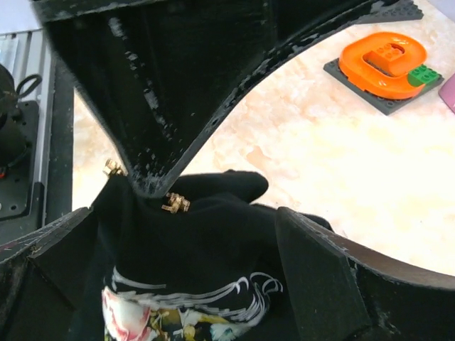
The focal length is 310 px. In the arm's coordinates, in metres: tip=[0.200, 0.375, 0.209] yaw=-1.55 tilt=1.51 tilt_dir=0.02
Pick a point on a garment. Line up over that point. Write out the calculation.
Garment: pixel (193, 275)
Going straight down, the gripper lands at: (184, 214)
Gap right in the image ~ 0.005 m
Gap up in the image ~ -0.020 m
Image right, in the arm's axes = (cos(yaw), sin(yaw)) = (cos(-1.55), sin(-1.55)) = (0.021, -1.000)
Image up, in the arm's axes = (-sin(yaw), cos(yaw)) = (1.000, 0.021)
Move = gap right * image right + gap up * image up = 0.005 * (0.021, -1.000) + (-0.020) * (1.000, 0.021) = (-0.020, -0.005) m
New position = tip + move = (0.200, 0.375) + (-0.020, -0.005) = (0.180, 0.370) m
Distance to move = sqrt((-0.020)**2 + (-0.005)**2) = 0.021 m
Lined up before the move (within 0.02 m)? 0.021 >= 0.02, so no
